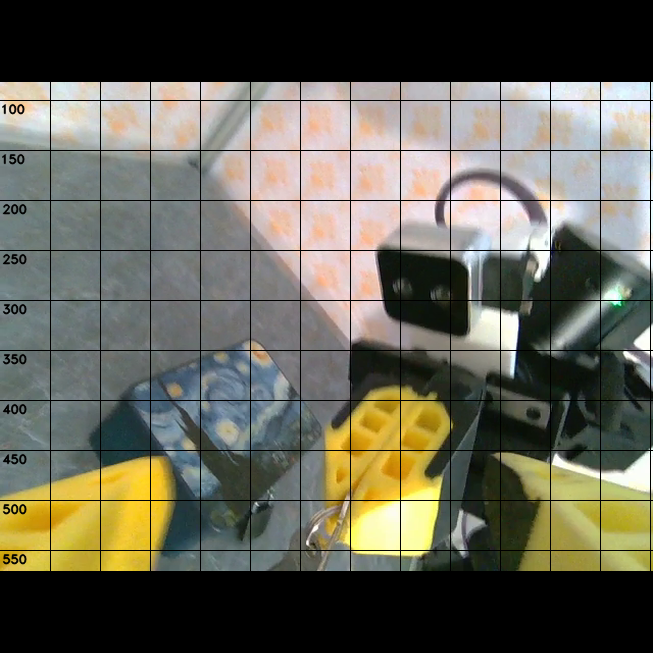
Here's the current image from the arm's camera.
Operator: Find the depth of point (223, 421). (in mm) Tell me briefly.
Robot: Somewhere near 337 millimeters.
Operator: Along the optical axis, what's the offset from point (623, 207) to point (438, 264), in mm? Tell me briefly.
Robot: Looks like -419 millimeters.
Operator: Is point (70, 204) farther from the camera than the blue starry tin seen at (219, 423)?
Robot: yes
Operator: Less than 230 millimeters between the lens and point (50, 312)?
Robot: no
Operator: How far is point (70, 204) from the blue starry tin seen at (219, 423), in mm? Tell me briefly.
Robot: Around 339 millimeters.
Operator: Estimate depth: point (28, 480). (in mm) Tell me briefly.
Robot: Depth: 281 millimeters.
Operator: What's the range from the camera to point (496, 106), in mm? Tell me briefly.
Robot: I'd say 604 millimeters.
